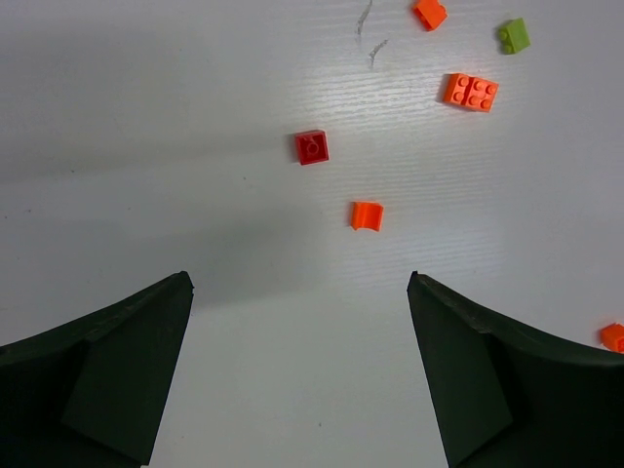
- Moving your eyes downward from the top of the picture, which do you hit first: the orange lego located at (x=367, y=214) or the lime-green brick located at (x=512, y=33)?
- the lime-green brick
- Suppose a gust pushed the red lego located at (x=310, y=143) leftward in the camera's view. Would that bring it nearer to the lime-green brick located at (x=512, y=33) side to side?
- no
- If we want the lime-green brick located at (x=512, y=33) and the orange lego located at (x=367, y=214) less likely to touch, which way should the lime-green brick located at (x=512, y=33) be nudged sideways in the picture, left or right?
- right
